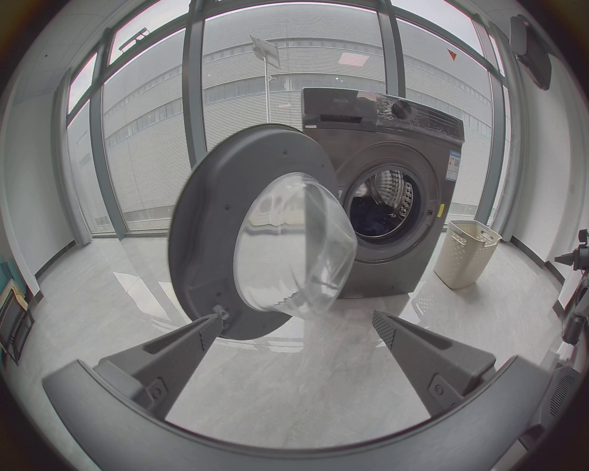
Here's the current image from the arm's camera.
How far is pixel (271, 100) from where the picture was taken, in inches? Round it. Roughly 36 in
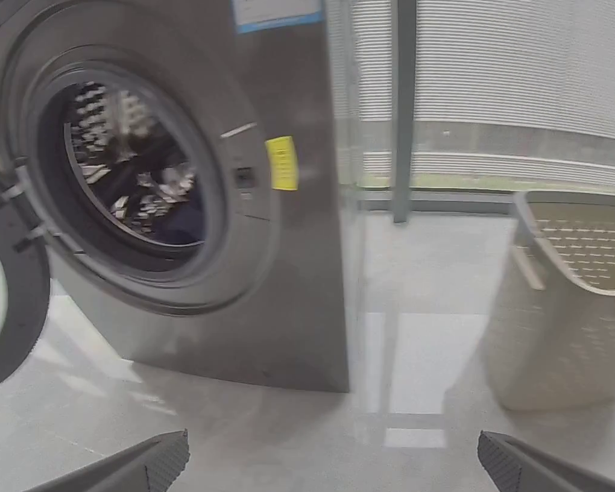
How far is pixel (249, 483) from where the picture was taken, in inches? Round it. Roughly 18 in
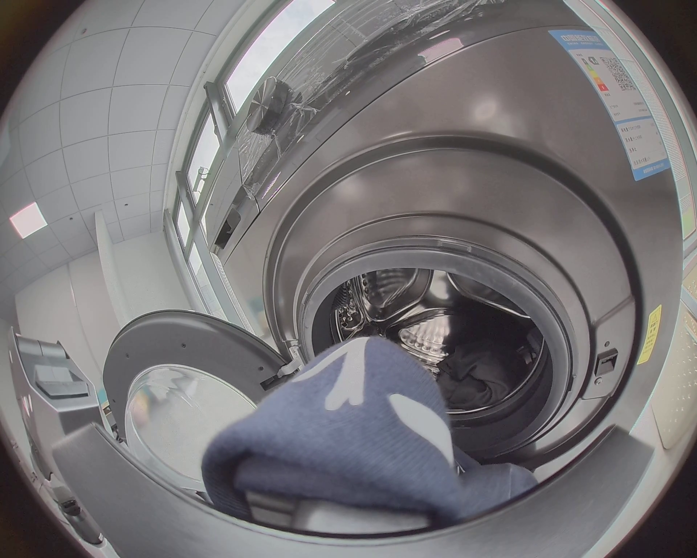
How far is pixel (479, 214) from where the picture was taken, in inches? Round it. Roughly 4 in
